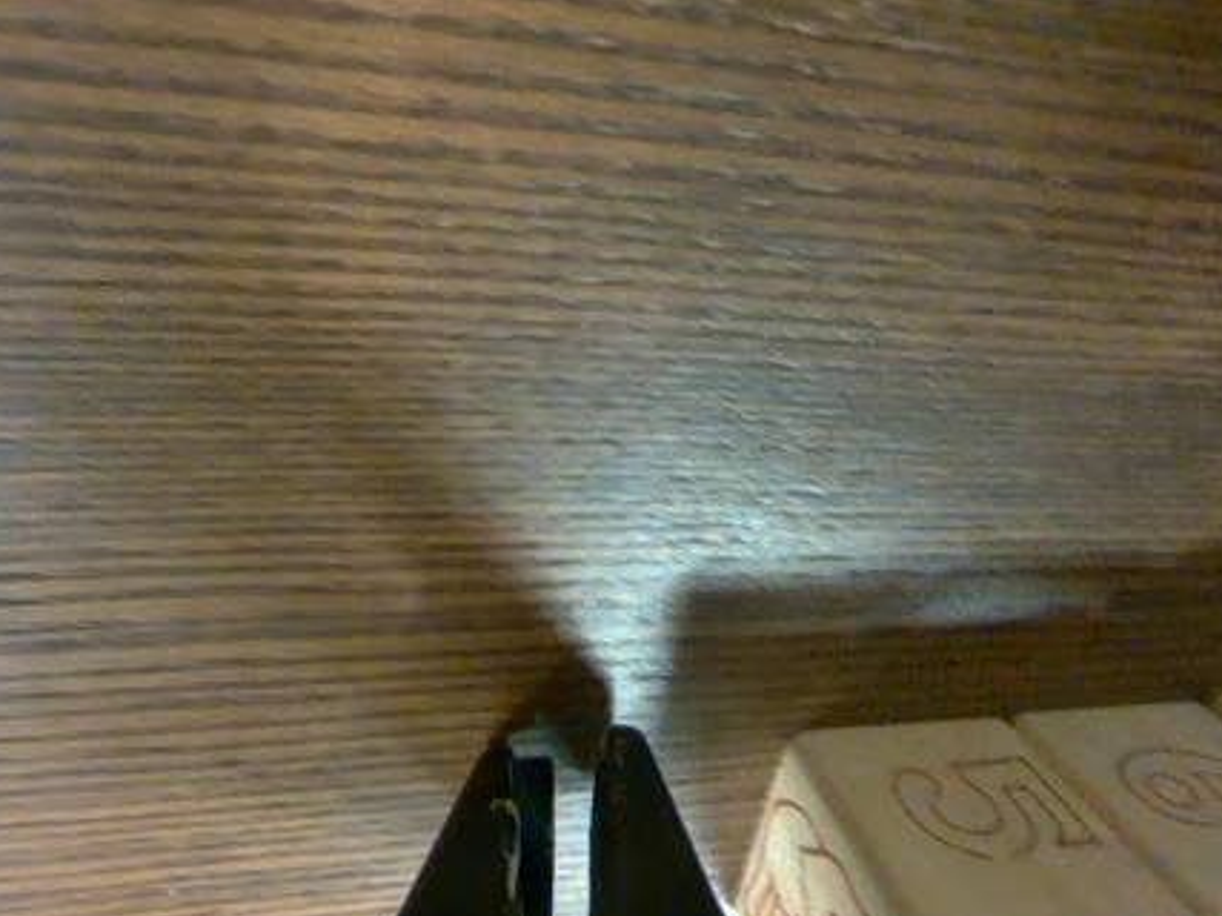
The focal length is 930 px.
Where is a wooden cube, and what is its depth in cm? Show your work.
Pixel: (940, 868)
Endpoints: (747, 865), (1116, 839)
Apparent span = √((1116 - 747)² + (865 - 839)²) = 370 px
Physical span ≈ 3.9 cm
Distance = focal length · physical span / apparent span = 930 · 3.9 / 370 = 9.8 cm
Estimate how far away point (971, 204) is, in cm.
8.4
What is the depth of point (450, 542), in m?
0.087
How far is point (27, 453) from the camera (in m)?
0.074
